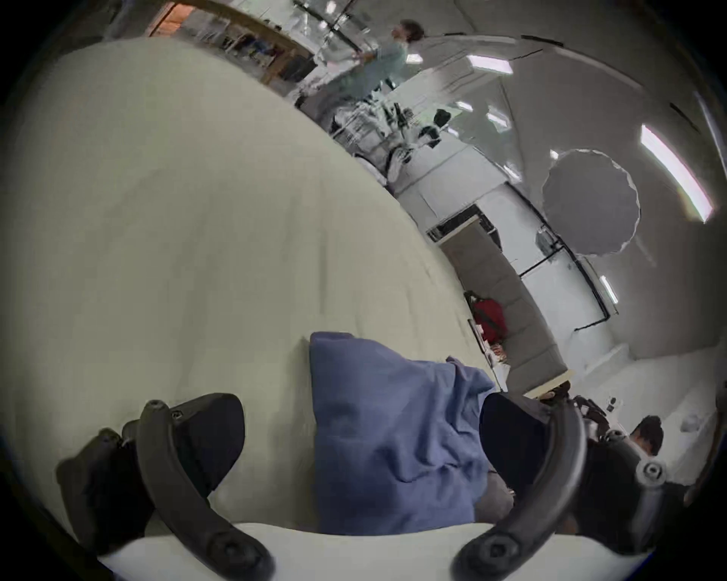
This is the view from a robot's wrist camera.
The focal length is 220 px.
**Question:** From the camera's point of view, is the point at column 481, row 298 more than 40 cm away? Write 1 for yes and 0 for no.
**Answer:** 1

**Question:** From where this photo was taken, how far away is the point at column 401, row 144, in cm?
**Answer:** Around 213.9 cm

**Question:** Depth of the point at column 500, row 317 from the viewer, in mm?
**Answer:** Around 967 mm

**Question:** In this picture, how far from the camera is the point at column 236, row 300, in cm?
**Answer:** Around 10.9 cm

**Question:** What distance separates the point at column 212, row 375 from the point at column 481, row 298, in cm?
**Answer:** Around 124.9 cm

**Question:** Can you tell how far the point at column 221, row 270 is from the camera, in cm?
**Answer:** Around 11.0 cm

